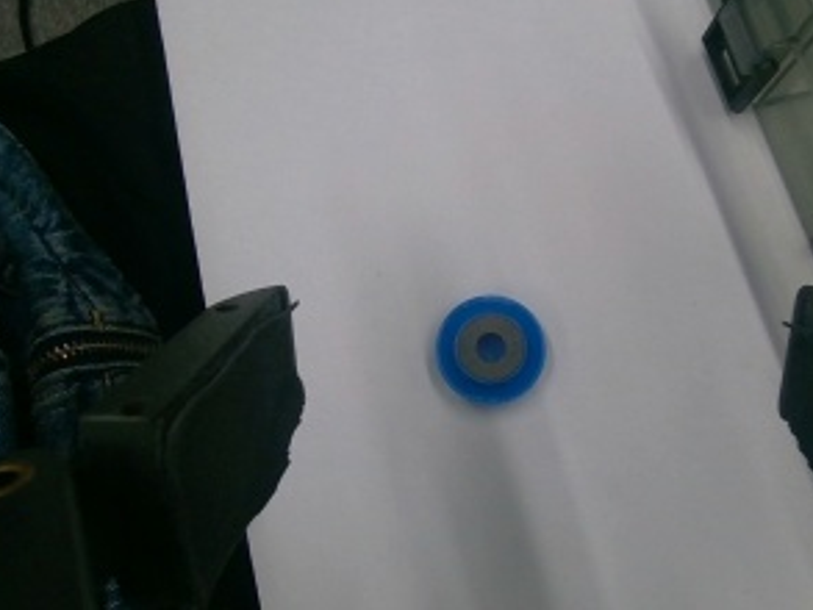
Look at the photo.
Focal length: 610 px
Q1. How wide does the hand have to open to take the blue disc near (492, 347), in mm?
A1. 29 mm

